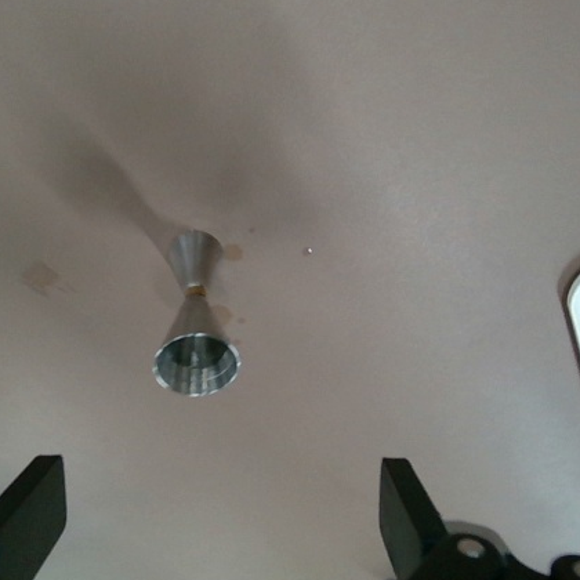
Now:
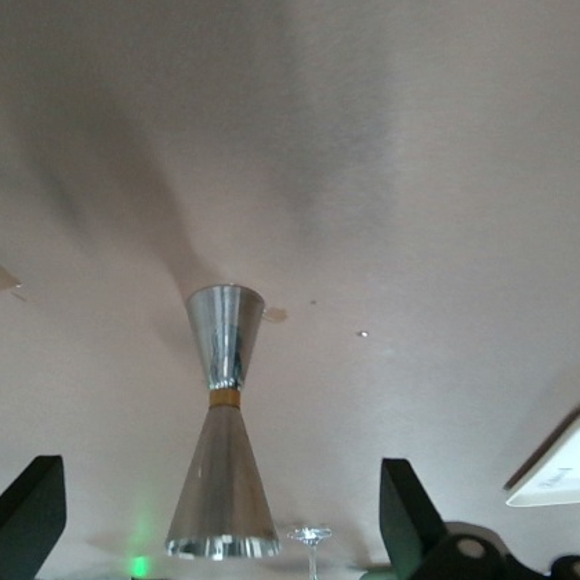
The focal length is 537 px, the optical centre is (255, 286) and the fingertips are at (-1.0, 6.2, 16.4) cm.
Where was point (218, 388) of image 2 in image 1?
[188, 291]
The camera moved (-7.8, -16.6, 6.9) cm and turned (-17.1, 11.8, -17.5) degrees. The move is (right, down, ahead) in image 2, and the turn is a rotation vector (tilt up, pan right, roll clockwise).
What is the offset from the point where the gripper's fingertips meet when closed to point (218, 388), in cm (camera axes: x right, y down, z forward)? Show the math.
In image 1: (188, 291)
Lens distortion: small
Without the rotation = (188, 291) rotated by (17.1, -11.8, 17.5) degrees = (93, 83)
Disparity in y = 83 - 388 = -305 px
Pixels from centre = 83 - 286 = -203 px
Depth = (focal length * move down - pixels from centre * move ahead) / disparity = (537 * (-16.6) - (-203) * 6.9) / (-305) = (-8914.2 - (-1400.7)) / (-305) = -7513.5 / (-305) = 24.6 cm
Right of the camera = (x - centre x) * depth / focal length = (218 - 255) * 24.6 / 537 = -1.7 cm
Down from the camera = (y - centre y) * depth / focal length = (388 - 286) * 24.6 / 537 = 4.7 cm
Offset = (right, down, depth) - fingertips = (-1.7, 4.7, 24.6) - (-1.0, 6.2, 16.4) = (-0.7, -1.5, 8.2) cm
Between the fingers? no
